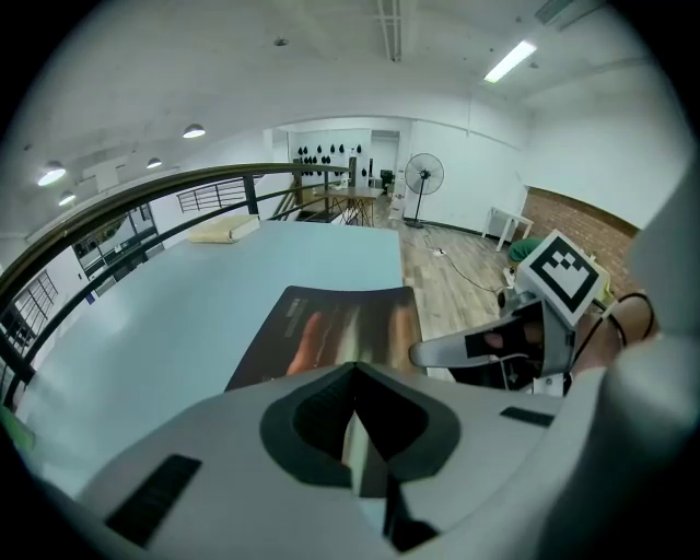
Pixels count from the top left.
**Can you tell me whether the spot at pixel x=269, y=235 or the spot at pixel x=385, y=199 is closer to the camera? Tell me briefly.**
The spot at pixel x=269, y=235 is closer.

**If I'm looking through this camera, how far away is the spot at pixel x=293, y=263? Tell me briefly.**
Maybe 0.33 m.

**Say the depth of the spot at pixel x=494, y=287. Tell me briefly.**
It's about 1.57 m away.

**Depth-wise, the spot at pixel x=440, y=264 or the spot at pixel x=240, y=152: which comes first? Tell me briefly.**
The spot at pixel x=440, y=264.

